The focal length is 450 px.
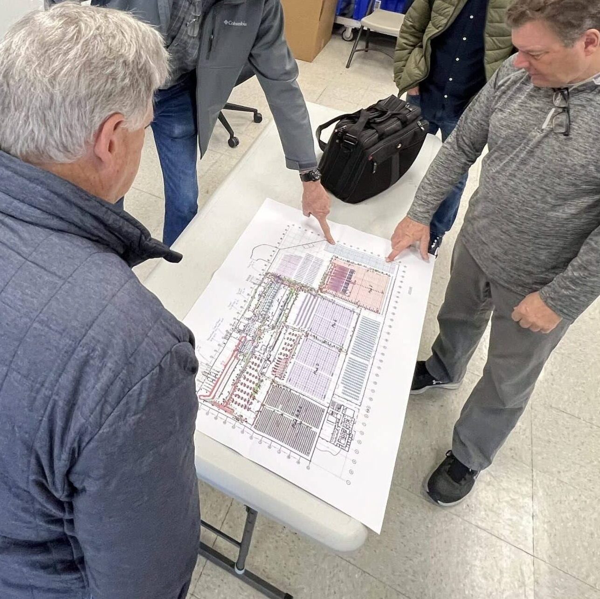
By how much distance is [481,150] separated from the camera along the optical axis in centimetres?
117

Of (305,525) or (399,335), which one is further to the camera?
(399,335)

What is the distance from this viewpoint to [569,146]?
0.88 metres

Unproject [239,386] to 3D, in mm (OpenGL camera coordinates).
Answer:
(-109, -158, -816)

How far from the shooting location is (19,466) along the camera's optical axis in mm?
500

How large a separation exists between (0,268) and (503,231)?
3.29 ft

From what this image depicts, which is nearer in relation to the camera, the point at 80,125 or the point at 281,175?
the point at 80,125

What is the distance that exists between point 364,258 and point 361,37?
147 inches

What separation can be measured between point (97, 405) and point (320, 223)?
80 cm

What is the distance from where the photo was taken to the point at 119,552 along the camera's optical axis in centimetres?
59

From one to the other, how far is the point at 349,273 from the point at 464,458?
0.78 metres

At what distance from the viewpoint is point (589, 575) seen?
55.2 inches

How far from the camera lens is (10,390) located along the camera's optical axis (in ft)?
1.48

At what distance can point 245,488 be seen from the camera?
707 millimetres

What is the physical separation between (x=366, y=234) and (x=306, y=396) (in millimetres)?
520

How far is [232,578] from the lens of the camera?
131 centimetres

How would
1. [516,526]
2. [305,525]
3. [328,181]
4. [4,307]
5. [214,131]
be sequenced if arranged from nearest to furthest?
[4,307]
[305,525]
[328,181]
[516,526]
[214,131]

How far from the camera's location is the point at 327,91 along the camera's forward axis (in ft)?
11.0

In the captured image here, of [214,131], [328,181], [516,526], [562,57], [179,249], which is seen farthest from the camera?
[214,131]

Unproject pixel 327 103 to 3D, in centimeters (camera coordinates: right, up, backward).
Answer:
(20, 142, -325)

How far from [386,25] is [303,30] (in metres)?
0.64

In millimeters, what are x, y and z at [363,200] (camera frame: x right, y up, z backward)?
(179, 278, -1262)

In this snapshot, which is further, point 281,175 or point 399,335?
point 281,175
